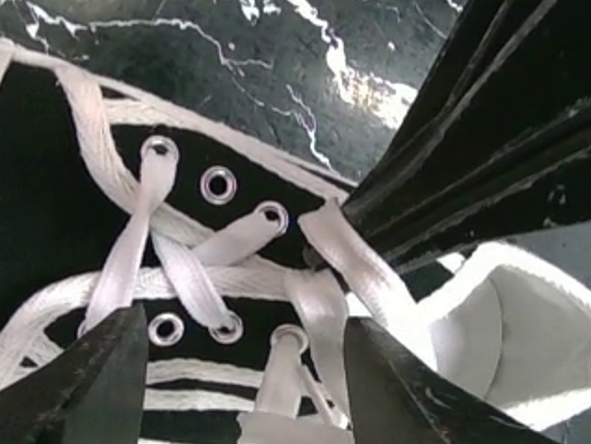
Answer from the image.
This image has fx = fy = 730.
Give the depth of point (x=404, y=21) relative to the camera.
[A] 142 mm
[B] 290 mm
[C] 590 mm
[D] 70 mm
B
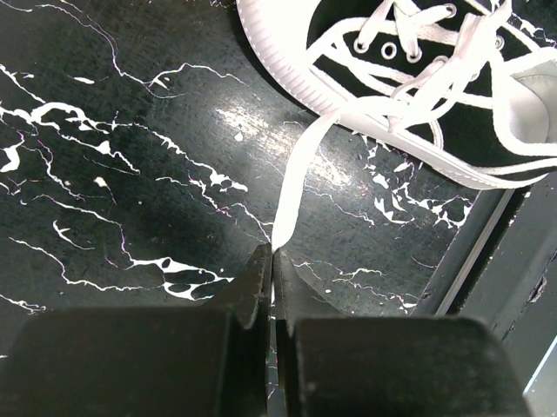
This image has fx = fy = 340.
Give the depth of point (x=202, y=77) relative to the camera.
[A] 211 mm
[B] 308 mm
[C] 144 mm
A
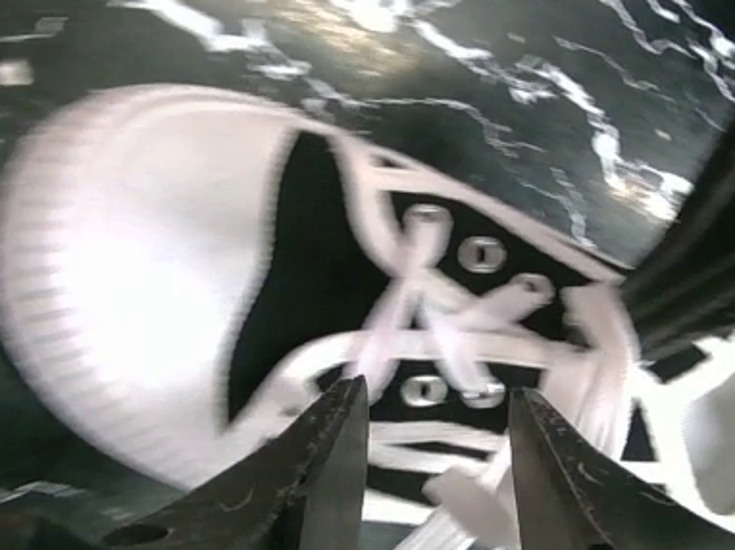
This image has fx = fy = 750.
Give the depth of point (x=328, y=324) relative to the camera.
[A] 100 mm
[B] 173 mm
B
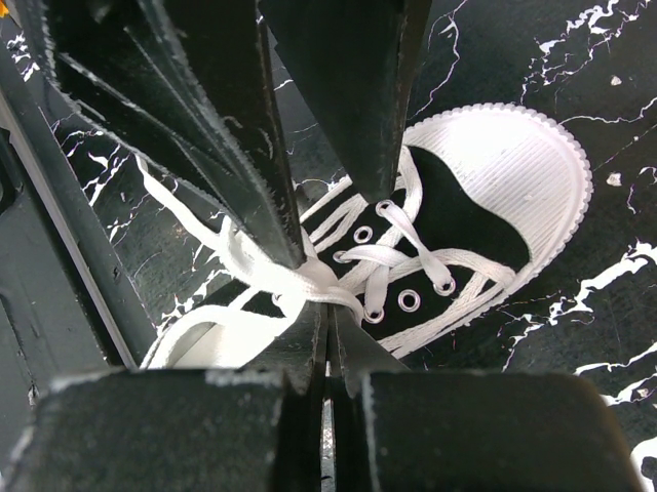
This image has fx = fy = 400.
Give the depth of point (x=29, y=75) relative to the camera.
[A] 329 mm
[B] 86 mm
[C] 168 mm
A
